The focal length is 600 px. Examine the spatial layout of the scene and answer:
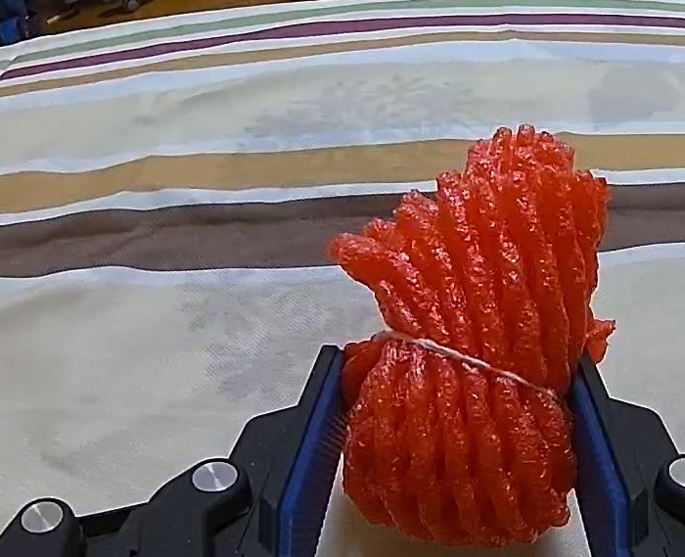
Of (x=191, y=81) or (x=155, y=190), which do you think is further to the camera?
(x=191, y=81)

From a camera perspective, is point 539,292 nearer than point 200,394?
Yes

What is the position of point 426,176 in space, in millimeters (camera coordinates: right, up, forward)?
(29, 35, 204)

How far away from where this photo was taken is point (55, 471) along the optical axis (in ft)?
0.488

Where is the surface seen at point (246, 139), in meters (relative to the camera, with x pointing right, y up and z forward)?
(-0.039, 0.053, 0.230)

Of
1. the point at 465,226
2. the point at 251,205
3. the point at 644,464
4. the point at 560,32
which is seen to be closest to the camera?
the point at 644,464

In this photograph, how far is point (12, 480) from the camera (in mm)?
147

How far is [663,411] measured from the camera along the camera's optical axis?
135 mm

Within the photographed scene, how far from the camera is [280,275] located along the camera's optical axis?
183 millimetres

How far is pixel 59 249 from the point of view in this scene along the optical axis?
20.5 centimetres

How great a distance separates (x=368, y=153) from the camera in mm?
216

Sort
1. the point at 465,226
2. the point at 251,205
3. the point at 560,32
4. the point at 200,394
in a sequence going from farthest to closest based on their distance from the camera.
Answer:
the point at 560,32
the point at 251,205
the point at 200,394
the point at 465,226

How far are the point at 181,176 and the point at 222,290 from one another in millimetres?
62

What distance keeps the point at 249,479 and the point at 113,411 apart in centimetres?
9.4

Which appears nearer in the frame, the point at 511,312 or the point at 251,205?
the point at 511,312

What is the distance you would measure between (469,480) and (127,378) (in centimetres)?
11.1

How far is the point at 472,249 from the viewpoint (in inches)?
3.86

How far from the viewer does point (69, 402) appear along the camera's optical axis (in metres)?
0.163

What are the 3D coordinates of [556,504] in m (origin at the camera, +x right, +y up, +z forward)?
(0.034, -0.039, 0.091)

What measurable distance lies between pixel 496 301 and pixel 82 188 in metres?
0.189

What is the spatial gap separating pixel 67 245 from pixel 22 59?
194mm

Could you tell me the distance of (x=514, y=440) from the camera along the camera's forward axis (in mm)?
90

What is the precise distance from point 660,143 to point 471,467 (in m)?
0.167
